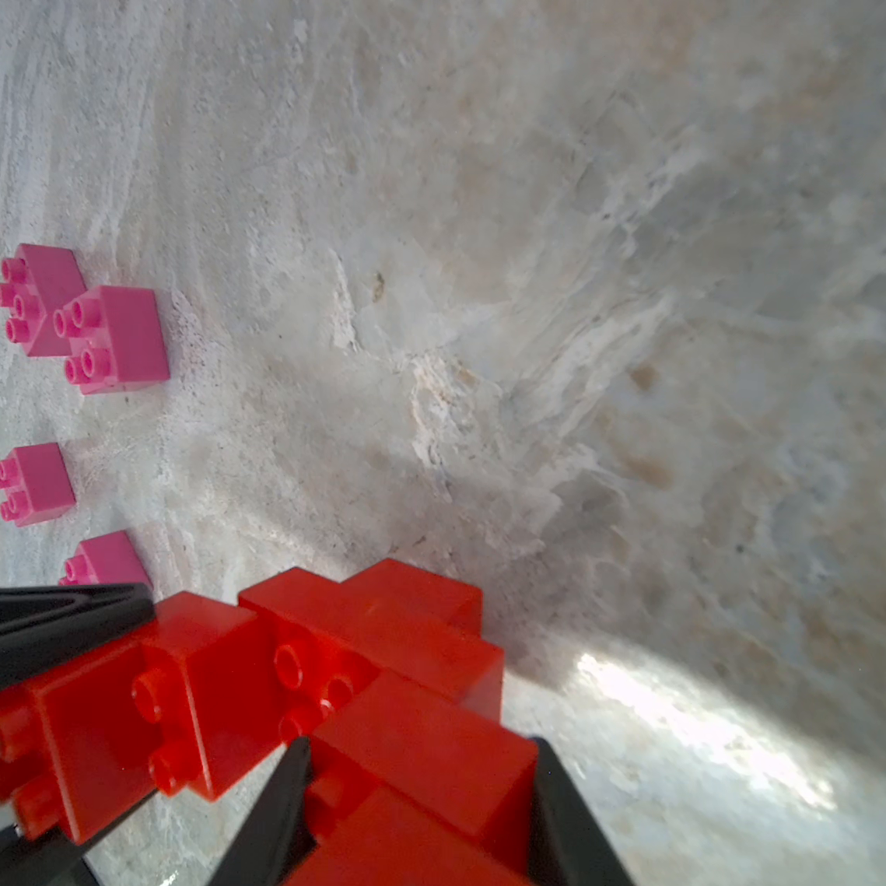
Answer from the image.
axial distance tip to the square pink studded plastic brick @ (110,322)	12.0 centimeters.
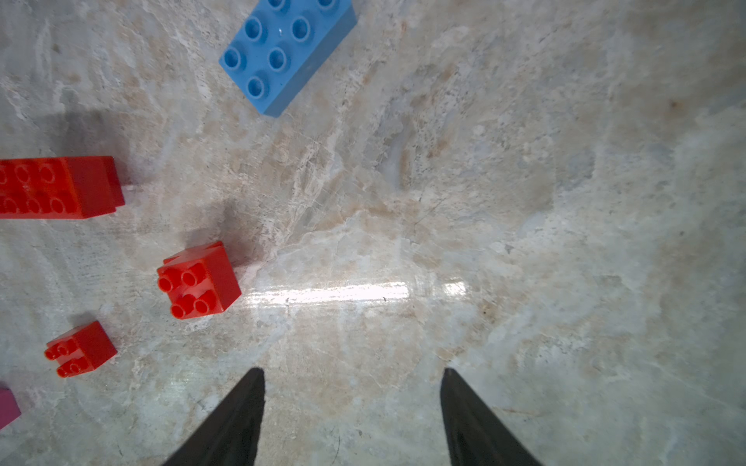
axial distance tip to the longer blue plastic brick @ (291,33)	7.9 centimeters.
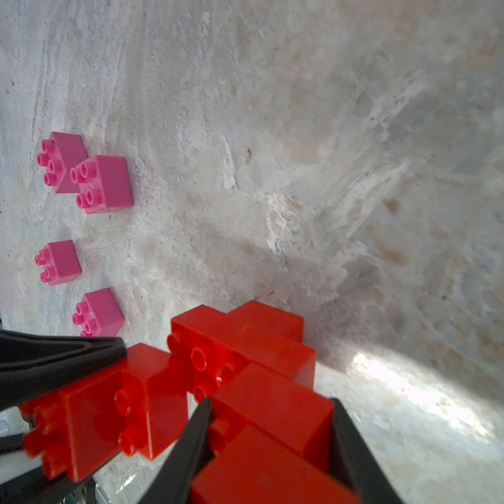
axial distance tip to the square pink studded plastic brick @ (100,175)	11.7 centimeters.
